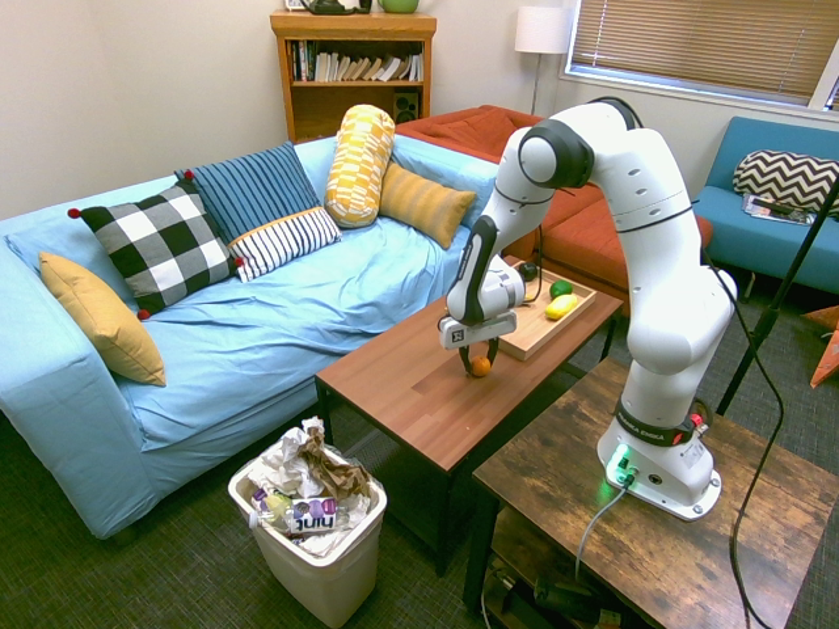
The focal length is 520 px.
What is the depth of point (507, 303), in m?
1.11
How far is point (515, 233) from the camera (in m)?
0.99
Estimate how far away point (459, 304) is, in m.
1.09
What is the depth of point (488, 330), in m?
1.29
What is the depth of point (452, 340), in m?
1.26
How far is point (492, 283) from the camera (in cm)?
109.9
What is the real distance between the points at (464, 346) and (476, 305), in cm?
24.7
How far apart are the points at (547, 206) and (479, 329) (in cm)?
39.8
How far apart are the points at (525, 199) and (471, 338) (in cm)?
43.2
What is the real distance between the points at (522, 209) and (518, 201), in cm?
1.7
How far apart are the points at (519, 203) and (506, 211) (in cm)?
2.9
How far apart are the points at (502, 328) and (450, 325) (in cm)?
14.6
